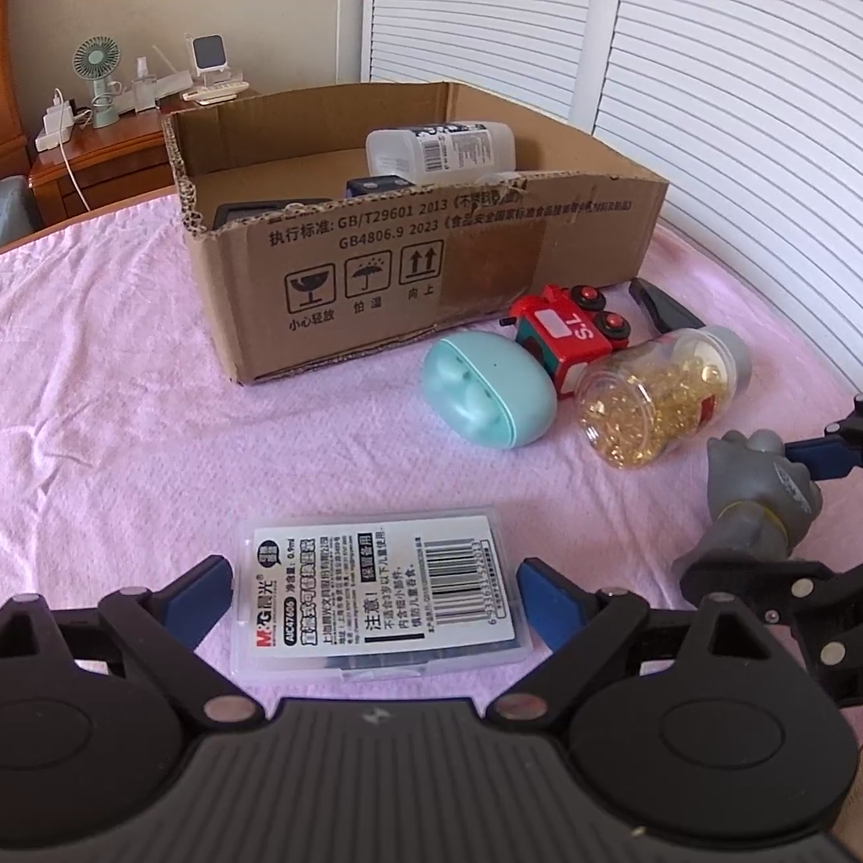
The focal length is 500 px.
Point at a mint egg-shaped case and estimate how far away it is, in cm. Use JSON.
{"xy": [486, 389], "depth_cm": 18.3}
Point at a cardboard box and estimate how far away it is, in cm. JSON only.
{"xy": [415, 265], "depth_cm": 19.4}
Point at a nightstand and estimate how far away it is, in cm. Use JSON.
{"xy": [95, 158], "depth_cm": 62.7}
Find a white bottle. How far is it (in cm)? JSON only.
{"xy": [440, 153], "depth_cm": 26.3}
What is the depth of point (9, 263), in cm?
28.8
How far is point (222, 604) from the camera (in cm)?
12.9
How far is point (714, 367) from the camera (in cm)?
17.6
